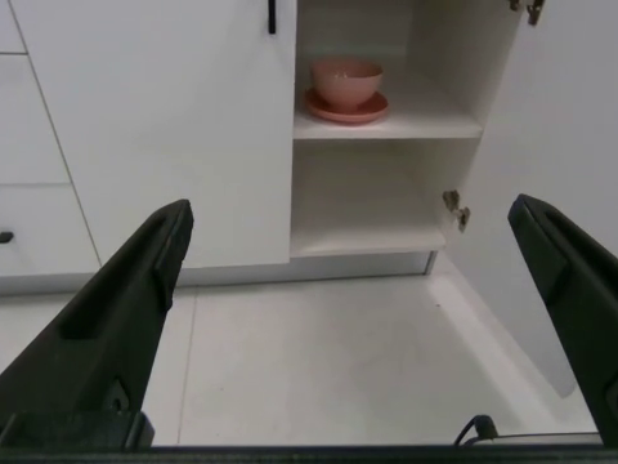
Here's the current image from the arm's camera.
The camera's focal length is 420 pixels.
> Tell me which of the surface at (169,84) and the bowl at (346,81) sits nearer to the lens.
The surface at (169,84) is closest.
